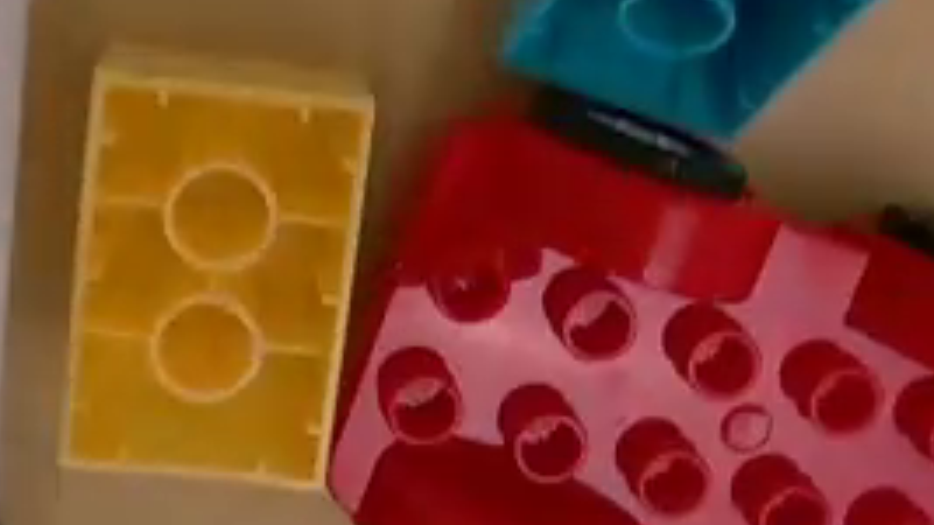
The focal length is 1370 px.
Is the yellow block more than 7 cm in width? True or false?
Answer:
False.
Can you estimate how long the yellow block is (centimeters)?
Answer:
5.0 cm.
